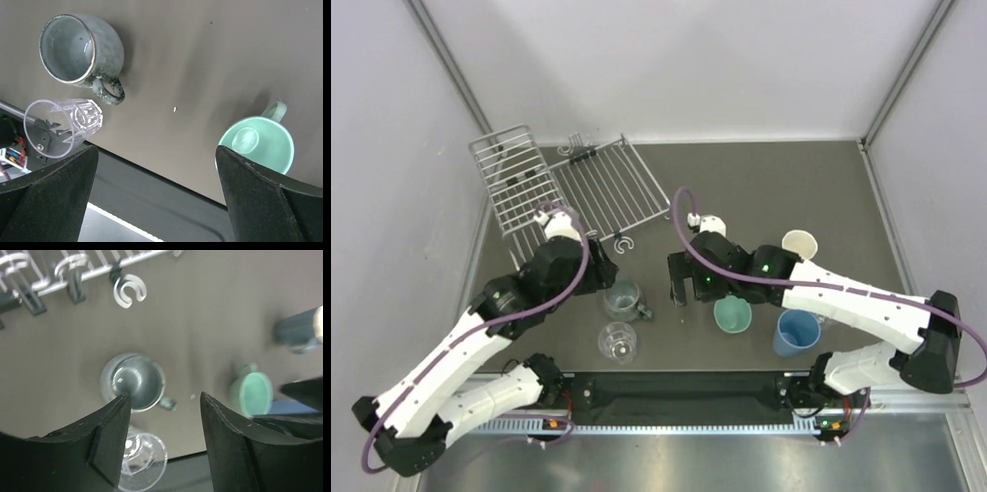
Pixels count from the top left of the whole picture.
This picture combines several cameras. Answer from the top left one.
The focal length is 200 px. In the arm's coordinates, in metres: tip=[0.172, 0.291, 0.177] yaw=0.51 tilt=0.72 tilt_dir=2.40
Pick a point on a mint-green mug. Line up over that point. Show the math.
Mint-green mug: at (260, 144)
Where the gripper would land: (186, 116)
Error right in the picture ≈ 0.109 m
Error up in the picture ≈ -0.033 m
Picture right, in the arm's axes = (cos(yaw), sin(yaw)) = (cos(0.51), sin(0.51)) = (0.873, 0.488)
Picture up, in the arm's axes = (-sin(yaw), cos(yaw)) = (-0.488, 0.873)
Move = error right × picture right + error up × picture up = 0.109 × (0.873, 0.488) + (-0.033) × (-0.488, 0.873) = (0.111, 0.024) m
New position = tip + move = (0.172, 0.291) + (0.111, 0.024) = (0.283, 0.315) m
Length of the move = √(0.111² + 0.024²) = 0.114 m
Lined up to begin with (within 0.02 m)? 0.114 ≥ 0.02, so no
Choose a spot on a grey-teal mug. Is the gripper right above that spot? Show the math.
Grey-teal mug: at (75, 47)
Where the gripper would land: (186, 116)
Error right in the picture ≈ -0.174 m
Error up in the picture ≈ 0.104 m
Picture right, in the arm's axes = (cos(yaw), sin(yaw)) = (cos(0.51), sin(0.51)) = (0.873, 0.488)
Picture up, in the arm's axes = (-sin(yaw), cos(yaw)) = (-0.488, 0.873)
Move = error right × picture right + error up × picture up = -0.174 × (0.873, 0.488) + 0.104 × (-0.488, 0.873) = (-0.203, 0.006) m
New position = tip + move = (0.172, 0.291) + (-0.203, 0.006) = (-0.031, 0.297) m
Length of the move = √((-0.203)² + 0.006²) = 0.203 m
Lined up (within 0.02 m)? 0.203 ≥ 0.02, so no
